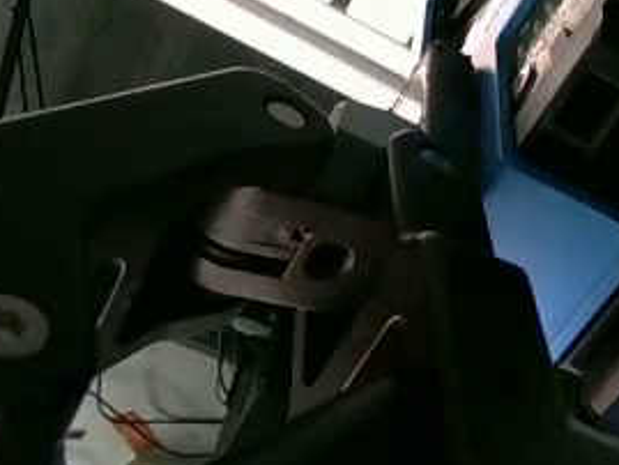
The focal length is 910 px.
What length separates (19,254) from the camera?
0.08 meters

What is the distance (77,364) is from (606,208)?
76 mm

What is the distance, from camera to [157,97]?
0.343 feet

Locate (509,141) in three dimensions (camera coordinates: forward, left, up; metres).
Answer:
(0.124, -0.028, 0.013)

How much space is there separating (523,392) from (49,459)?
40 mm

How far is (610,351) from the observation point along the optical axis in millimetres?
124

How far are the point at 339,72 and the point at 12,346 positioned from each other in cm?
36.8

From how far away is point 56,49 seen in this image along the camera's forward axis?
4.298 feet

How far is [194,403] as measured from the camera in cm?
148.5

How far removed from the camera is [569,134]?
11.9cm

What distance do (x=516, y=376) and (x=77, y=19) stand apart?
127.4 cm

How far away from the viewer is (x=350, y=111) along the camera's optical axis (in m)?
0.12

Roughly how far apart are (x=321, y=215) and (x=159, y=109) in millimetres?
21

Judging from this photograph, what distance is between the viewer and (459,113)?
0.13 metres

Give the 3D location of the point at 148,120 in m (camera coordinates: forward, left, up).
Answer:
(0.101, 0.017, 0.012)

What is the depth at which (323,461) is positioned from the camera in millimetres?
74

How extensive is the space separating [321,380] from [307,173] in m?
0.02

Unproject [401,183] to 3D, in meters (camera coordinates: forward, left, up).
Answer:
(0.108, -0.011, 0.006)
